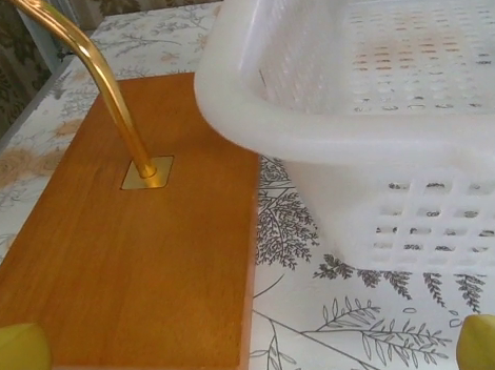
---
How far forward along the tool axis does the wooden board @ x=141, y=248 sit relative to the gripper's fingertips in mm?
About 88 millimetres.
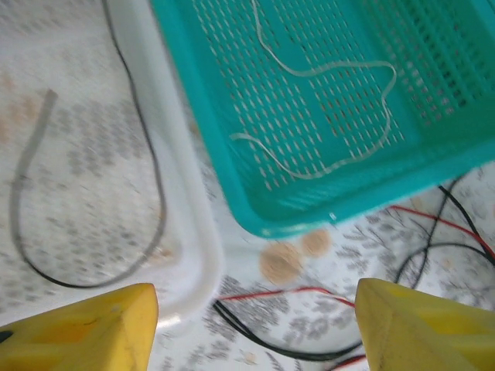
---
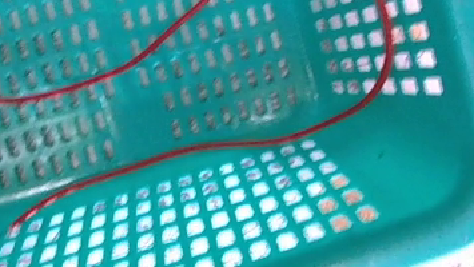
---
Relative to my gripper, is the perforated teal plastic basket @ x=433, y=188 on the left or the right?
right
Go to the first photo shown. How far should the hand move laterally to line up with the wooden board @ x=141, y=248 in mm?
Best guess: 49 millimetres to the left.
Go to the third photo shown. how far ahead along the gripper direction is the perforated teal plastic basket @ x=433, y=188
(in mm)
Around 82 millimetres forward.
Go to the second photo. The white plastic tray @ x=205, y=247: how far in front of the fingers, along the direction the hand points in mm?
I'd say 90 millimetres.
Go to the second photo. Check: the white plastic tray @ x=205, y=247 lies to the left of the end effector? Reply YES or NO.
YES
